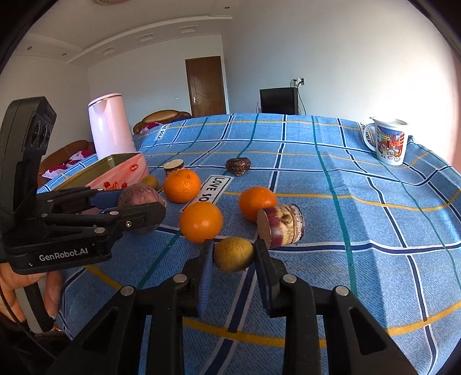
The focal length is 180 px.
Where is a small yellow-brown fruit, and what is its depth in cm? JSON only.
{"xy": [233, 253], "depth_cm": 9.3}
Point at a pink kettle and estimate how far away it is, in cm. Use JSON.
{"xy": [110, 127], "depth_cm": 40.4}
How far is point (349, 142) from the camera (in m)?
0.354
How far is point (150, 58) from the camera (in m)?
2.920
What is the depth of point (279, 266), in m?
0.085
